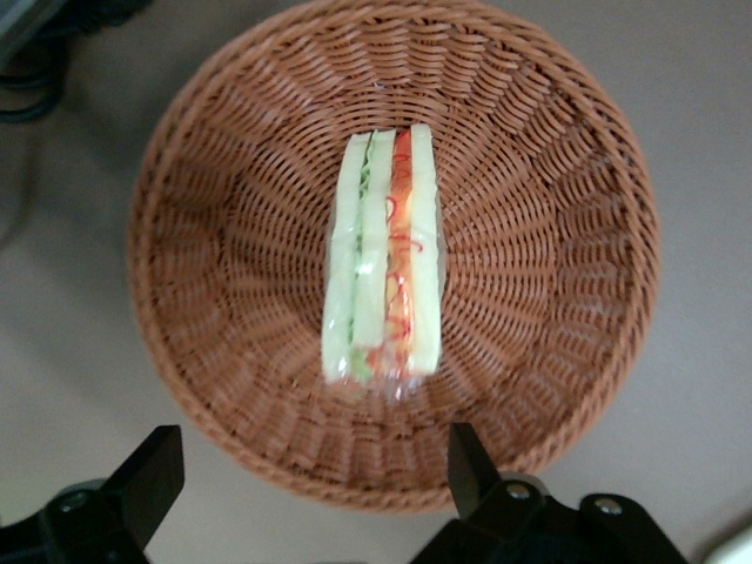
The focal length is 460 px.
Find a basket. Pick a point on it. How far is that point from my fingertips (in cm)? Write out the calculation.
Where the fingertips would meet: at (345, 434), depth ≈ 16.3 cm
Basket: at (549, 212), depth ≈ 28.2 cm
Ahead = object depth - fingertip depth = 28.2 - 16.3 = 11.9 cm
Right of the fingertips ≈ 11.8 cm
Down from the fingertips ≈ -10.0 cm
Distance = √(ahead² + right² + down²) = √(11.9² + 11.8² + (-10.0)²) = 19.5 cm
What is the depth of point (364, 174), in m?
0.240
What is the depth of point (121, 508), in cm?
10.9
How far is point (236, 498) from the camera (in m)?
0.347
